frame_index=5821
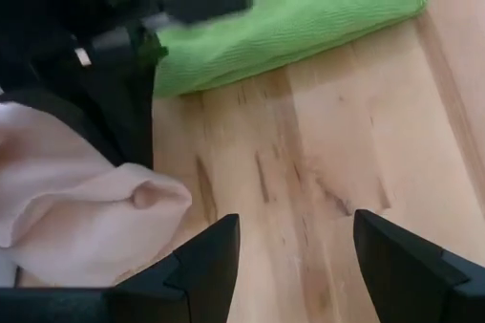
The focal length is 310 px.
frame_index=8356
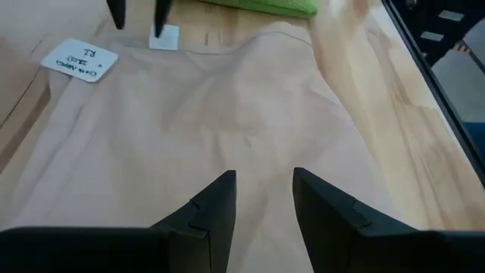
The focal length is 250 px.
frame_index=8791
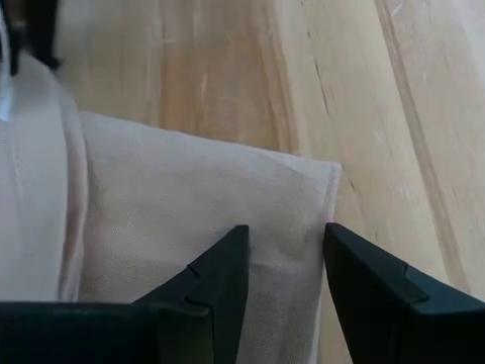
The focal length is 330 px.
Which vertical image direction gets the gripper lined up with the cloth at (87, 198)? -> up
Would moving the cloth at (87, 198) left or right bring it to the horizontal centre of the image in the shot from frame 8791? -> right
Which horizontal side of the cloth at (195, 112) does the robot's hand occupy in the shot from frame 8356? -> right
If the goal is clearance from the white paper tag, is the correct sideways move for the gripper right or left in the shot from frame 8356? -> right
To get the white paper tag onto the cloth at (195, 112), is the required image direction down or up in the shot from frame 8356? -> down
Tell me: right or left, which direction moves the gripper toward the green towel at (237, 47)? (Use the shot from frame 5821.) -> left
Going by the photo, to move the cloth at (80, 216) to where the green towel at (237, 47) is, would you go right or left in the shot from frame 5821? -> right
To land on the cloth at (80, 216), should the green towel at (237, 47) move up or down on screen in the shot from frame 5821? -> down
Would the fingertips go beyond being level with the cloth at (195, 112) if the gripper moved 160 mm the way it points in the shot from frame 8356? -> yes
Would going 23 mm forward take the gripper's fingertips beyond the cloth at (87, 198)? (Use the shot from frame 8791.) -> yes
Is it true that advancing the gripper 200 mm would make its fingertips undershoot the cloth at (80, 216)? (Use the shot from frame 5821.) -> no
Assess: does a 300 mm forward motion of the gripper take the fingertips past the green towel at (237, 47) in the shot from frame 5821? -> yes
